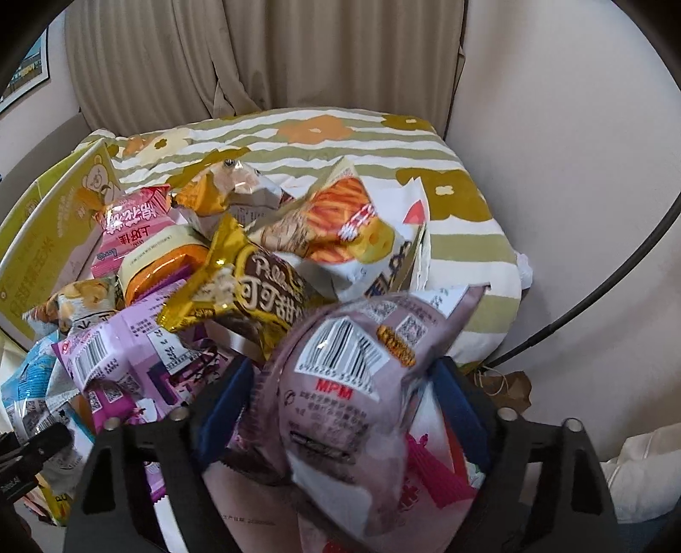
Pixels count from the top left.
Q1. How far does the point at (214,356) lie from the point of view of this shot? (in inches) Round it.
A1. 5 inches

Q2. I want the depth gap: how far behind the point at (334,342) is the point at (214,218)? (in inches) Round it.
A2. 3 inches

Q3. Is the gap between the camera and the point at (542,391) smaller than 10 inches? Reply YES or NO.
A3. NO

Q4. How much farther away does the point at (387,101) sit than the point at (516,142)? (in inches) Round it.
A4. 19 inches

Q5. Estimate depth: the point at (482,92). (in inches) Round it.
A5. 27 inches

